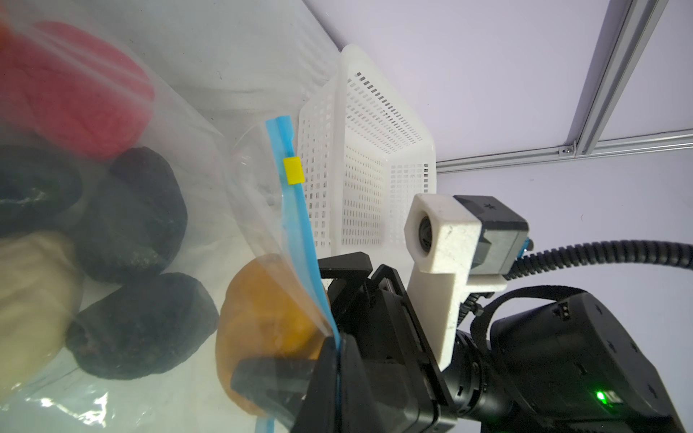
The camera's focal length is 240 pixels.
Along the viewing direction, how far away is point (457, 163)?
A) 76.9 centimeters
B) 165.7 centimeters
A
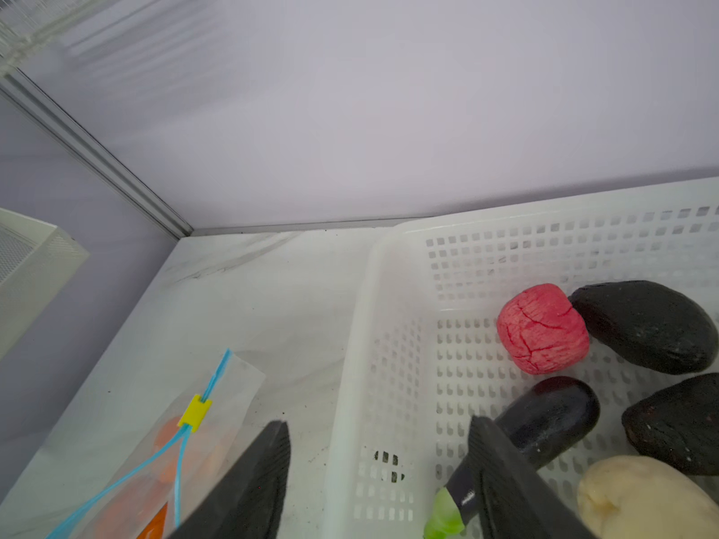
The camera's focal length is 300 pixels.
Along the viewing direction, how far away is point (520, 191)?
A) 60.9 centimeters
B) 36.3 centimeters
B
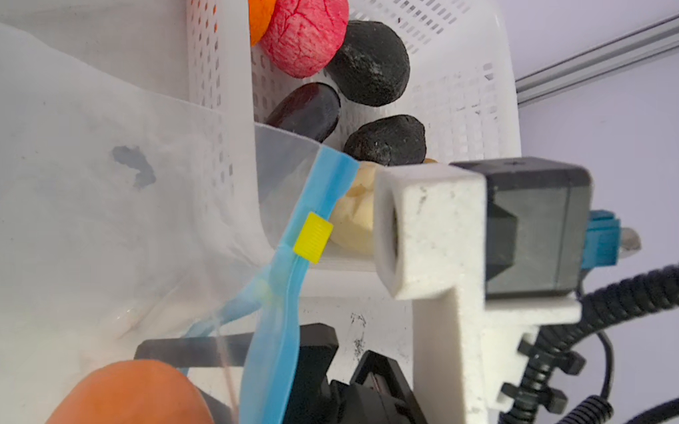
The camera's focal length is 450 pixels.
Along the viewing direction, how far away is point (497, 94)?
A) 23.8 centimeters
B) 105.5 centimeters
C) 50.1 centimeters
C
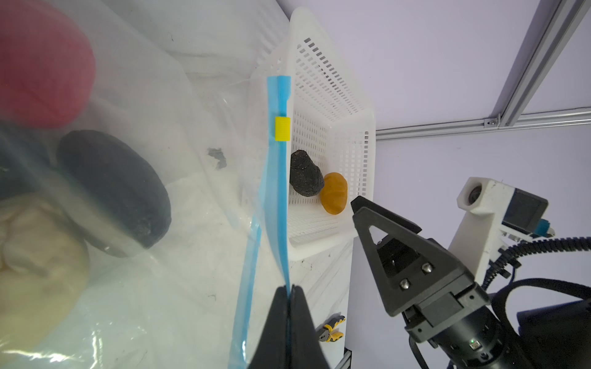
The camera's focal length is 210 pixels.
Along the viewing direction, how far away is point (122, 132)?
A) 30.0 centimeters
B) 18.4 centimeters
B
